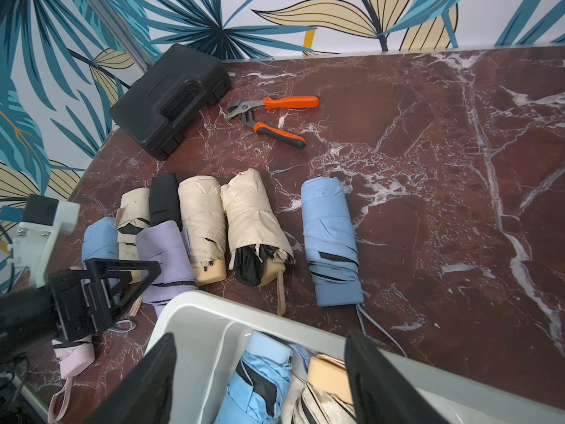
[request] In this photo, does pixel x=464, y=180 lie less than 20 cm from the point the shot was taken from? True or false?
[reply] false
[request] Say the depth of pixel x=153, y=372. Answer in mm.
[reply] about 73 mm
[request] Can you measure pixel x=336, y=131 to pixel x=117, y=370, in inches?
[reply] about 19.5 in
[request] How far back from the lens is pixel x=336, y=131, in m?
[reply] about 0.415 m
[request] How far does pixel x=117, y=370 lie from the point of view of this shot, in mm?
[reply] about 340 mm
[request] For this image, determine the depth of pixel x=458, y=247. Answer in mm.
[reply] about 307 mm
